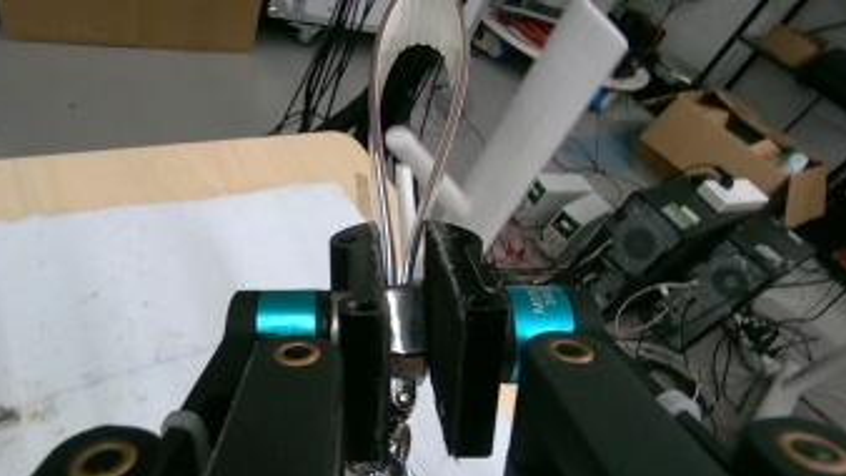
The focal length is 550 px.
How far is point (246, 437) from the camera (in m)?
0.061
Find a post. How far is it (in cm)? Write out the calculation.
Location: (559, 113)
Endpoints: (508, 107), (561, 139)
Span in pixels = √((561 − 508)² + (139 − 107)²) = 62 px
Actual span ≈ 1.9 cm
Distance = focal length × actual span ÷ span in pixels = 550 × 1.9 ÷ 62 = 16.9 cm
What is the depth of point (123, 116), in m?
1.505
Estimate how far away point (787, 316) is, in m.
1.756
